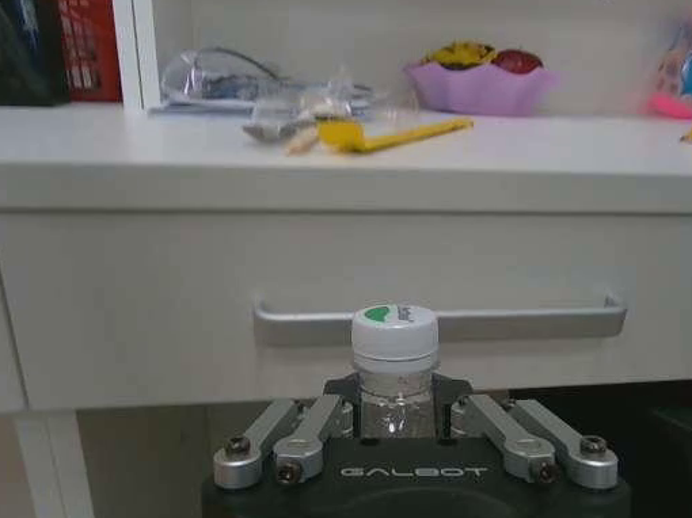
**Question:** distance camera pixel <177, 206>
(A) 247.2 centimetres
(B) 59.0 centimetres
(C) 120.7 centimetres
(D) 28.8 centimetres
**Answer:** D

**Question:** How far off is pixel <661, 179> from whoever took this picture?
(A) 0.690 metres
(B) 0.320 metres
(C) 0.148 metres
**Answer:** B

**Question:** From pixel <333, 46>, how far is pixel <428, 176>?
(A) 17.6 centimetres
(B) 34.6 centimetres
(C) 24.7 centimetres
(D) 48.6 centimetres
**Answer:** D

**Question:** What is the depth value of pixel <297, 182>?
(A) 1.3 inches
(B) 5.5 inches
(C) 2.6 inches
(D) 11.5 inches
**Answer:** D

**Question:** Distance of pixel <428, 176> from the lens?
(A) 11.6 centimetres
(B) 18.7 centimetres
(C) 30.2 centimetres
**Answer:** C

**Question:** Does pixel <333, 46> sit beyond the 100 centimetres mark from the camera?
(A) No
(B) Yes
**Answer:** A

